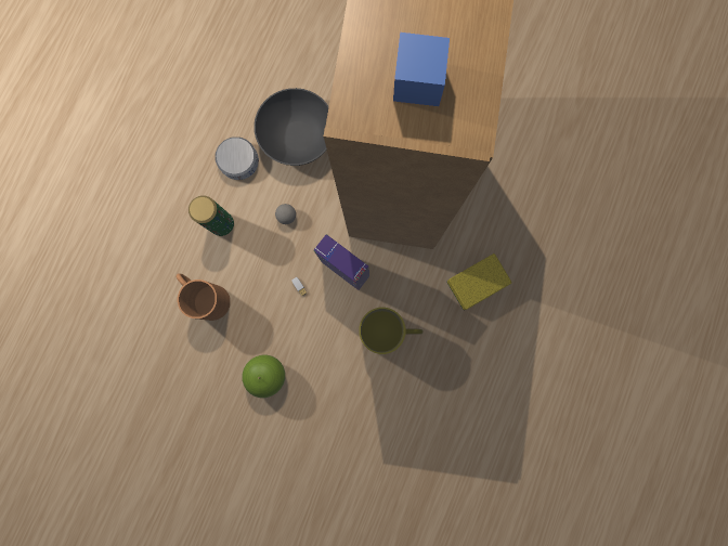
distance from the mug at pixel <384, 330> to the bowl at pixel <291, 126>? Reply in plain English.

The distance separating the mug at pixel <384, 330> and the bowl at pixel <291, 126> is roughly 48.1 centimeters.

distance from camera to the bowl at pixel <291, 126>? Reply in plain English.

The z-distance from the camera to the bowl at pixel <291, 126> is 117.8 centimeters.

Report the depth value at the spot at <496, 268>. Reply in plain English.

The distance between the lens and the spot at <496, 268> is 109.6 centimeters.

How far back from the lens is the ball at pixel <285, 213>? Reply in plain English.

Seen from the camera, the ball at pixel <285, 213> lies at a depth of 111.5 centimeters.

